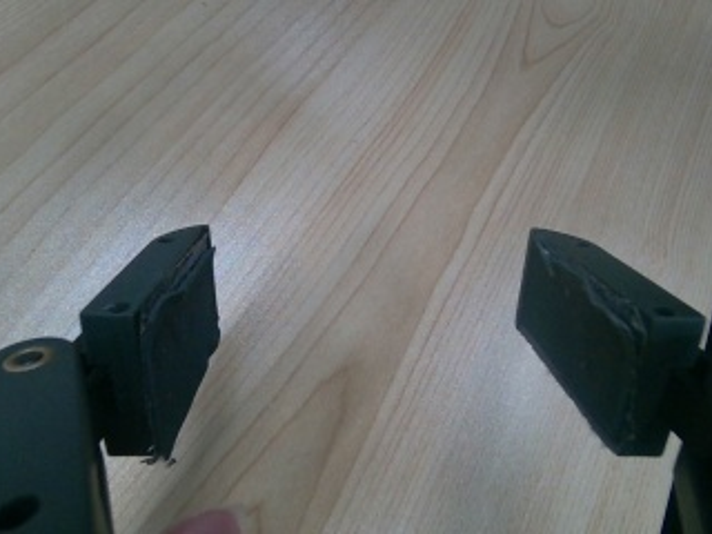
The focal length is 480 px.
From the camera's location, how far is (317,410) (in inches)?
4.88

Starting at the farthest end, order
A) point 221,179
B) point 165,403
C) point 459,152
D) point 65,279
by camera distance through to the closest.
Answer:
1. point 459,152
2. point 221,179
3. point 65,279
4. point 165,403

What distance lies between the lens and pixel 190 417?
0.12 m

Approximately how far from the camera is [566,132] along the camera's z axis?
18.1cm

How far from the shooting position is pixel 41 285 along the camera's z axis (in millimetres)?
118

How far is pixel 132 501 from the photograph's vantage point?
107 millimetres

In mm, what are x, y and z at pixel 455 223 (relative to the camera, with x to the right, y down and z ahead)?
(31, -14, 155)

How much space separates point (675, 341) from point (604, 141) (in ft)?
0.45

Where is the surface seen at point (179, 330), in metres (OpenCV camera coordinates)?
(-0.029, 0.010, 0.077)

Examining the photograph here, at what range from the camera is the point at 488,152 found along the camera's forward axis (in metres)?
0.17

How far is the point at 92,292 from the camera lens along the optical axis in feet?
0.40

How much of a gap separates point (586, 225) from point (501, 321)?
0.167ft

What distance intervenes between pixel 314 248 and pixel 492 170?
0.229 feet

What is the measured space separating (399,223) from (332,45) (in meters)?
0.07

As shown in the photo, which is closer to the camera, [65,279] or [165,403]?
[165,403]

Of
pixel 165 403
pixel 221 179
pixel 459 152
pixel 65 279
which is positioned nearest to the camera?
pixel 165 403

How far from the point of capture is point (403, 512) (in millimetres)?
121

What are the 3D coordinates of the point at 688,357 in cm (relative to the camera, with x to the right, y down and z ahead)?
(4.7, 1.3, 7.0)

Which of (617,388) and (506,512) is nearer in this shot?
(617,388)

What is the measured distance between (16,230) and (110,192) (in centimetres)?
2.5

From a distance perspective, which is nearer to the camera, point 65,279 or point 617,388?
point 617,388

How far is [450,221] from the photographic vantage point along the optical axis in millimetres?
155

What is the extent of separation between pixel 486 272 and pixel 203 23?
0.406ft
